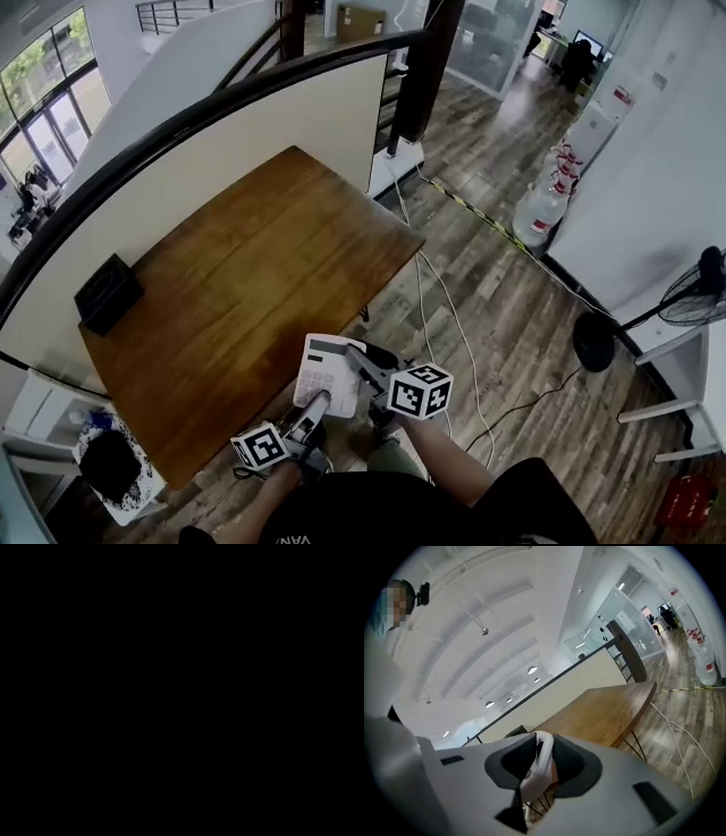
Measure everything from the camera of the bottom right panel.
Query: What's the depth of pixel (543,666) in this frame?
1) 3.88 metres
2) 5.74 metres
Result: 2
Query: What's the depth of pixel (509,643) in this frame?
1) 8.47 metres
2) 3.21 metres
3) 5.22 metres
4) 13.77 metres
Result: 2
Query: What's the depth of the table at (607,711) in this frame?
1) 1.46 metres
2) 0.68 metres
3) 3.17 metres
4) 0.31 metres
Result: 4
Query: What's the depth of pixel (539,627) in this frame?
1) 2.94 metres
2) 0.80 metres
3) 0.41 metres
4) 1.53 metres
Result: 1
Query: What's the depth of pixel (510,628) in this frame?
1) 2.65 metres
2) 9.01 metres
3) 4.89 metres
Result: 1
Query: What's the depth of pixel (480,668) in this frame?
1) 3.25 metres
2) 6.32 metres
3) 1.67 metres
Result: 1
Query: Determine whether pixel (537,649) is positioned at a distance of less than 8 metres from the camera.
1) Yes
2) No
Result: 1
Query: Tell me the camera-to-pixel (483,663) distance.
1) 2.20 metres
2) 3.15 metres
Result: 2
